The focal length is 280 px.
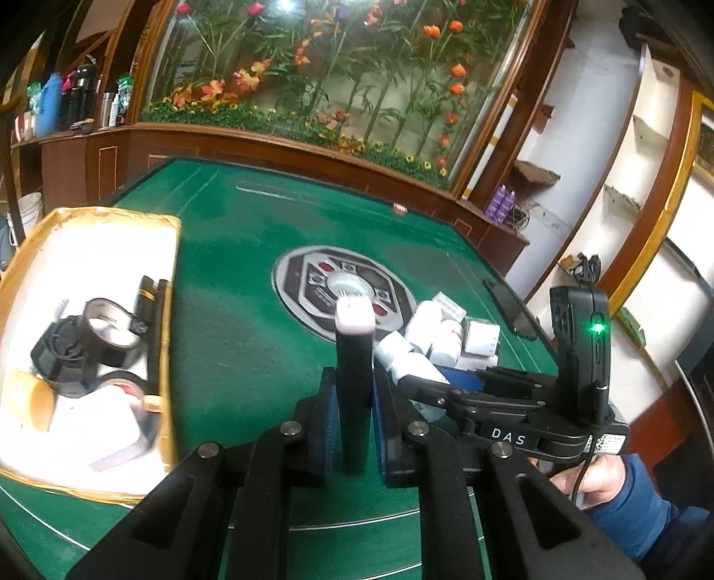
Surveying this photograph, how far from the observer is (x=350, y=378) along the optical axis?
0.10 metres

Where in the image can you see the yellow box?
(168, 321)

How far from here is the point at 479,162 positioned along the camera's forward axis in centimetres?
133.6

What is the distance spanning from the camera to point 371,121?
3.654ft

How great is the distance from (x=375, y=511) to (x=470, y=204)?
1.68 metres

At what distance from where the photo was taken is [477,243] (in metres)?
1.51

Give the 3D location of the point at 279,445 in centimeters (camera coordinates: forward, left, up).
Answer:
(6.7, 2.1, -4.1)

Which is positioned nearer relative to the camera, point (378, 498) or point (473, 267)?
point (378, 498)

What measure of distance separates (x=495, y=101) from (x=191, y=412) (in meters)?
1.69

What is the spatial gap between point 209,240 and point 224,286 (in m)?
0.10

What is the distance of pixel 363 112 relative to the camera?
1078mm

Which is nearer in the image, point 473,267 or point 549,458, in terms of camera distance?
point 549,458

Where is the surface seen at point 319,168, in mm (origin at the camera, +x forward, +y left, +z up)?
(1189, 166, 623)

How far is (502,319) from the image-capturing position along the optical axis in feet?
1.52

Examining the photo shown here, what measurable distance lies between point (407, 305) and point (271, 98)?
1.15 meters

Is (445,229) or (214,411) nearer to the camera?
(214,411)

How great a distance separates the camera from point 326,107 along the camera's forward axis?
102.6 cm

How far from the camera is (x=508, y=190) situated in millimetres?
1365

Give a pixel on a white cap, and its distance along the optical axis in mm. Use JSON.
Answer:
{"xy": [355, 315], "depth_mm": 98}
